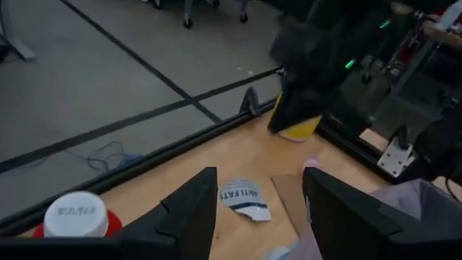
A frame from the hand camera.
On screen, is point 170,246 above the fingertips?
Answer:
No.
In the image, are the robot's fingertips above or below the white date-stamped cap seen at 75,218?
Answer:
The robot's fingertips appear above the white date-stamped cap seen at 75,218 in the image.
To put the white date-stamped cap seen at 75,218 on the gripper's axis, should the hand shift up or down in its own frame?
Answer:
The gripper should go down.
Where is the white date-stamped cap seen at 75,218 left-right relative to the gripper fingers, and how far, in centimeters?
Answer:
Approximately 12.4 cm to the left.
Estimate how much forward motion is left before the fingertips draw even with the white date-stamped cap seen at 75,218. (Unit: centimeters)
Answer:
6.5 cm forward.
